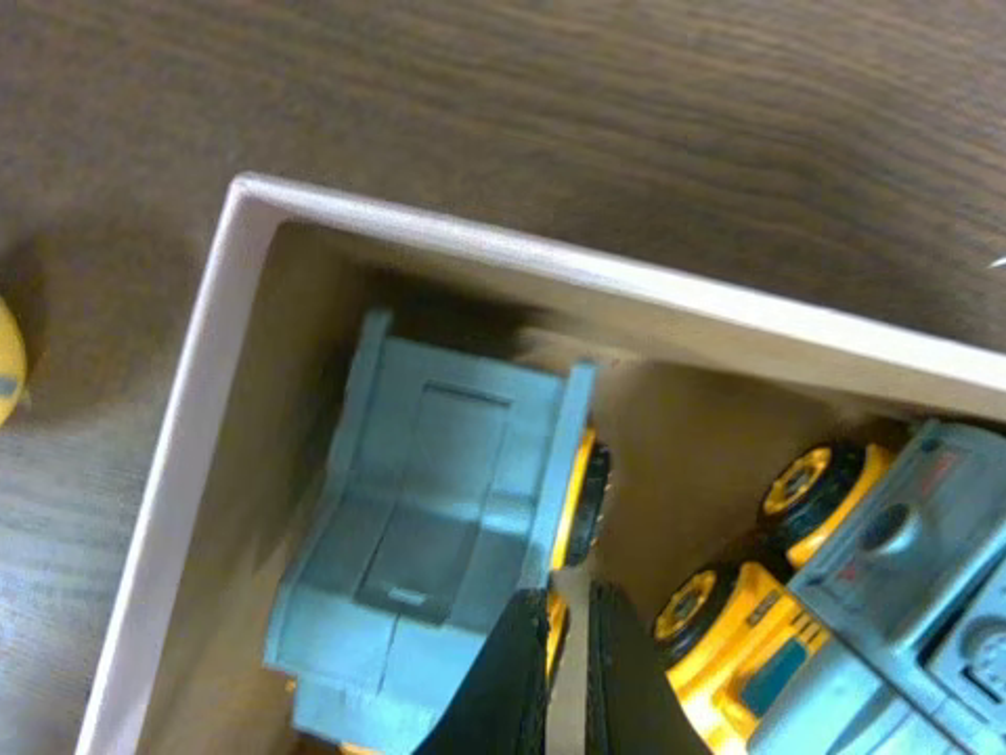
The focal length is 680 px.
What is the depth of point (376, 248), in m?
0.12
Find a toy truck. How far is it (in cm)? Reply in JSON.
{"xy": [457, 510], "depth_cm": 13.1}
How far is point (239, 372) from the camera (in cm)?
10.8
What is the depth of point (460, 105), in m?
0.20
